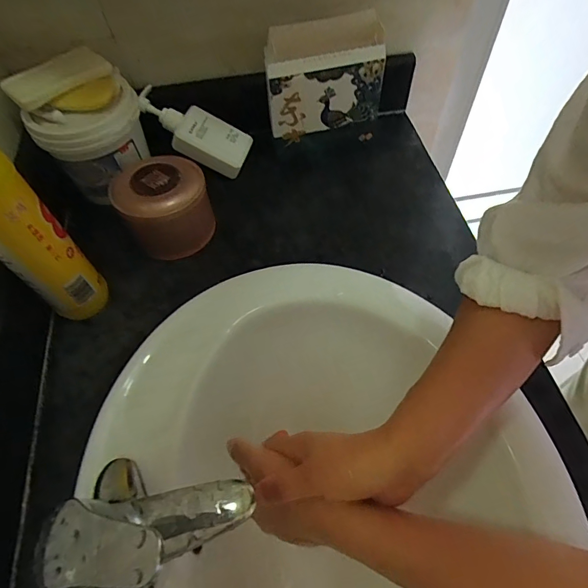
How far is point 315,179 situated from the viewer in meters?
0.545

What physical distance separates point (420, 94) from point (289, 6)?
0.226 m

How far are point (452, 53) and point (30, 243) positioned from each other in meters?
0.614

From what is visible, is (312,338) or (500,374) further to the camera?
(312,338)

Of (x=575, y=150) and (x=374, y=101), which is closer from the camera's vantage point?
(x=575, y=150)

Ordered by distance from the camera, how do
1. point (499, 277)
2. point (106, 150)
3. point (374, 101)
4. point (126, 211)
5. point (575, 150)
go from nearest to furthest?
point (575, 150) → point (499, 277) → point (126, 211) → point (106, 150) → point (374, 101)

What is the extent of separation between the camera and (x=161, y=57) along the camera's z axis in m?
0.518

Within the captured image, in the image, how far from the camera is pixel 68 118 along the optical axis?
455 millimetres

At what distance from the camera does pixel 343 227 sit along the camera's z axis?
1.644 feet

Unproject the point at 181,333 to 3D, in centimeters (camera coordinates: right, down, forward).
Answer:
(-11.6, 4.0, 41.7)

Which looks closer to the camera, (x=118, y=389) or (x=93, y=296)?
(x=118, y=389)

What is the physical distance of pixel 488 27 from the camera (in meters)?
0.652

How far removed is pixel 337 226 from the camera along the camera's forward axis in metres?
0.501

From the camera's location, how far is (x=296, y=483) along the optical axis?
298 millimetres

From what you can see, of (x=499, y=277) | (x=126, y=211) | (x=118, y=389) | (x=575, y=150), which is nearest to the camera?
(x=575, y=150)

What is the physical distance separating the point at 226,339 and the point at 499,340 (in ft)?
0.835

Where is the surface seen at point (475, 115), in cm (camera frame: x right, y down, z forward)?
(36.8, -36.2, 82.1)

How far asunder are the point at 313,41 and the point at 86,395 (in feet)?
1.526

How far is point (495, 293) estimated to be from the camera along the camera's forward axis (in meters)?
0.292

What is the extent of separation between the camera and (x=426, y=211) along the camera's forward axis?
510 mm

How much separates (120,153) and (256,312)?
0.843 feet

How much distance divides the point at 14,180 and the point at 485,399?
0.400m

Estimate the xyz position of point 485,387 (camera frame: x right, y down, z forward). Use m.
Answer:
(0.140, 0.069, 0.296)
